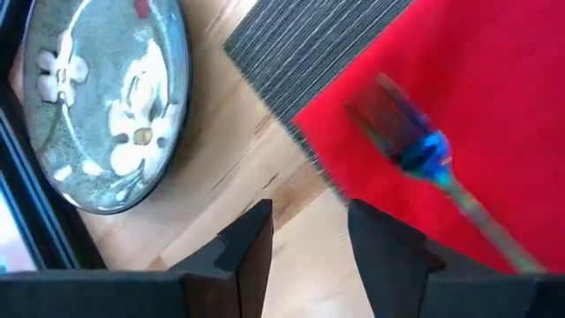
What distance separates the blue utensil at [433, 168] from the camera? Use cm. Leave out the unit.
13.9

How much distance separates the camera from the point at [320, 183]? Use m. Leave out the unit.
0.168

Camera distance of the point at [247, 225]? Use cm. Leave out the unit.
8.0

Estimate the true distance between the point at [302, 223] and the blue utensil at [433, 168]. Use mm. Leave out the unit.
80

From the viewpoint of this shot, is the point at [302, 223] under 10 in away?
Yes

